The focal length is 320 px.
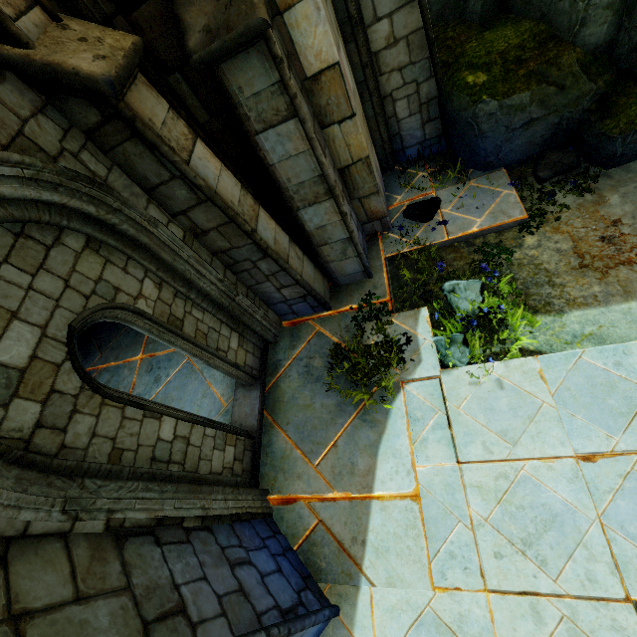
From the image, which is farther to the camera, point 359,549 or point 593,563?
point 359,549

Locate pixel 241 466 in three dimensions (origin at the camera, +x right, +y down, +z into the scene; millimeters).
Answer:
(-1056, 2023, 4359)

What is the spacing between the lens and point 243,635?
7.87 feet

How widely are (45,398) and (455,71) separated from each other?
6.74m

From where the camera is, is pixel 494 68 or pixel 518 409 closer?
pixel 518 409

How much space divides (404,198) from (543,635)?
6053 mm

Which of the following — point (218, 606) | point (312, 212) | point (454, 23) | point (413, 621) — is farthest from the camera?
point (454, 23)

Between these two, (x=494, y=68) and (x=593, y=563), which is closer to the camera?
(x=593, y=563)

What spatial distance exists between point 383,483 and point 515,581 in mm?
1481

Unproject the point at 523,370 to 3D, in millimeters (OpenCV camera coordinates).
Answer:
(2499, 638, 3891)

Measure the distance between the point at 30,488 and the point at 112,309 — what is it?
5.29 feet

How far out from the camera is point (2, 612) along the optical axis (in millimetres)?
1581

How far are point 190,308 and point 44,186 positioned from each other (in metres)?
1.88

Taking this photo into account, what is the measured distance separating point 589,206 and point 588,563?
458cm

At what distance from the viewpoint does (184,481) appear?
11.1 ft

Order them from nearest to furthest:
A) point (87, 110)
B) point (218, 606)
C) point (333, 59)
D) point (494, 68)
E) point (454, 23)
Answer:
point (218, 606) → point (87, 110) → point (333, 59) → point (494, 68) → point (454, 23)

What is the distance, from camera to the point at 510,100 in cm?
476

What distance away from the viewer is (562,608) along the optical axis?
9.53ft

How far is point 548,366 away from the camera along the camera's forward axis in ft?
12.6

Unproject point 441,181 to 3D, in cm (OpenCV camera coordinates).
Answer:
(226, -251, 584)

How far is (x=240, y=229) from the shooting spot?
385cm

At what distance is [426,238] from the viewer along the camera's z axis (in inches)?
214

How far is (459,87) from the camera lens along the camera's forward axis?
4930 mm
